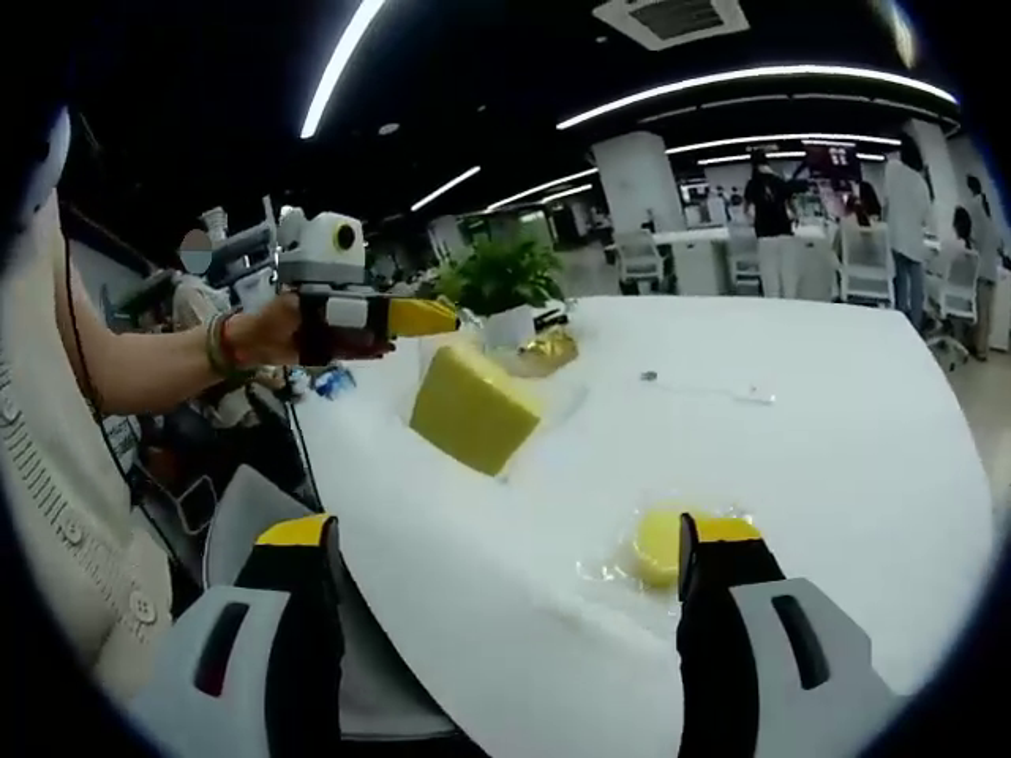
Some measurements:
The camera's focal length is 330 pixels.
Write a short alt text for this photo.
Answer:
Grippers over a white office table
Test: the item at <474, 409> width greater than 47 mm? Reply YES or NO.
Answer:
YES.
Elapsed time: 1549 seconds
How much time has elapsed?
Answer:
The elapsed time is 1549 seconds.
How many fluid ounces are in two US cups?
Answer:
There are 16 US fluid ounces in two US cups.
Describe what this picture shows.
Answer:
A wide-angle view from a gripper shows a white table with yellow objects and a green plant, a person's arm holding another gripper on the left, and people in an office behind.
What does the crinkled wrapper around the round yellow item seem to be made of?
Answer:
It seems to be made of clear plastic.
